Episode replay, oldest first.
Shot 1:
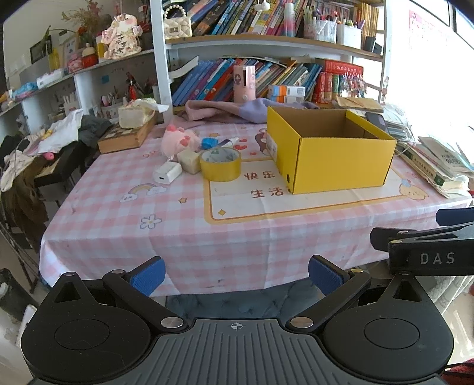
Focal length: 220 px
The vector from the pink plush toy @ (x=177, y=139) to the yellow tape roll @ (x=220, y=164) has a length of 14.3 cm.
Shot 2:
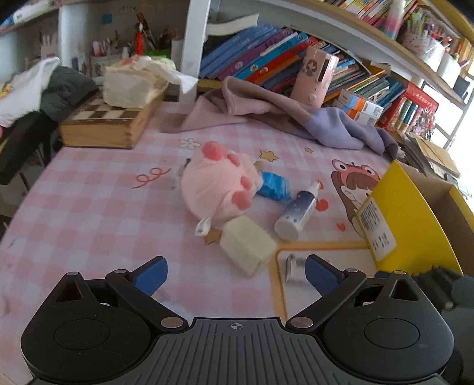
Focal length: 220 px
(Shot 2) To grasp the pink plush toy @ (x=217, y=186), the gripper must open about 8.0 cm.
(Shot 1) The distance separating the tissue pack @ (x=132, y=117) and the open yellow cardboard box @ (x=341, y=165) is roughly 61.3 cm.
